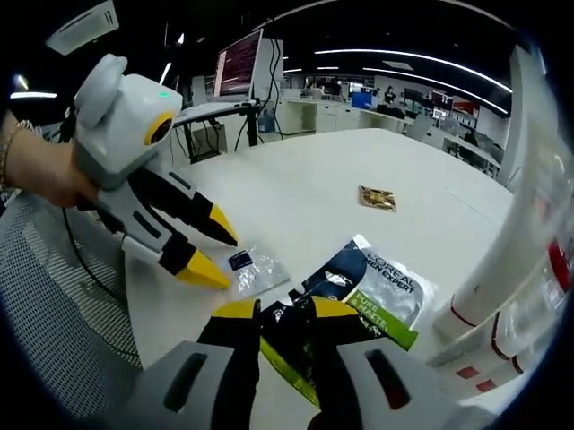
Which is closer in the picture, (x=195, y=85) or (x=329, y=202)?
(x=329, y=202)

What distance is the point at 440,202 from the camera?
0.281 meters

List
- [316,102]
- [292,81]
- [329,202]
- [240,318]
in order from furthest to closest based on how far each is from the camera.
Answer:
[292,81] → [316,102] → [329,202] → [240,318]

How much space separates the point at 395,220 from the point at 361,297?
0.147 m

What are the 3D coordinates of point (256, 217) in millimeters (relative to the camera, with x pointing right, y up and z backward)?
(-39, -2, -253)

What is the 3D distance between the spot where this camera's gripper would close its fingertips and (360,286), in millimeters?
67

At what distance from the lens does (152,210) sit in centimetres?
12.3

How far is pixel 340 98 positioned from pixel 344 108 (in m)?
1.780

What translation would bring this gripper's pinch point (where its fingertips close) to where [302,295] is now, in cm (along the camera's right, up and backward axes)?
(0.4, -1.5, -2.9)

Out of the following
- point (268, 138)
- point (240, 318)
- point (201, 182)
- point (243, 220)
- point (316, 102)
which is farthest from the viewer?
point (268, 138)

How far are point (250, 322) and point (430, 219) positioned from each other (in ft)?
1.005

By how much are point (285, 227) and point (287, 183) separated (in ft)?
0.399

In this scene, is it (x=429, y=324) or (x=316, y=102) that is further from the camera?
(x=316, y=102)

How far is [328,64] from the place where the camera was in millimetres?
4216

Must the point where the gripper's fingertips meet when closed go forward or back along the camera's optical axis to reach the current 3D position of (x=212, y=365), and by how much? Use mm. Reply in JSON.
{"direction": "back", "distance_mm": 81}

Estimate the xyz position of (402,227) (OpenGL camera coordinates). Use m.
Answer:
(0.166, -0.016, -0.230)

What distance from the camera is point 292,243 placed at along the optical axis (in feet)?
0.702

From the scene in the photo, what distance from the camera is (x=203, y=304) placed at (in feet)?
0.489

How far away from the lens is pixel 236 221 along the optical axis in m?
0.247

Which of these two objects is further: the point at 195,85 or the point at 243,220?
the point at 195,85

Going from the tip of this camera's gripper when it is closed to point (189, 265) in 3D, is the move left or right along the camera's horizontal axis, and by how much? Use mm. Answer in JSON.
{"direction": "left", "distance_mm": 83}

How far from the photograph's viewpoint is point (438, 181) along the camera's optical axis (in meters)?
0.364

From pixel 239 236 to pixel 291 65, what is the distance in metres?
6.103

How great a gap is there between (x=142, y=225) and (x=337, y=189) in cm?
28.7

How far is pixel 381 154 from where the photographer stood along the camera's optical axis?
0.492m

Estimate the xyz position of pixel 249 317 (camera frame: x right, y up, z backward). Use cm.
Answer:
(-1.7, -5.0, -8.3)

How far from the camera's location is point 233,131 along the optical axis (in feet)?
5.975
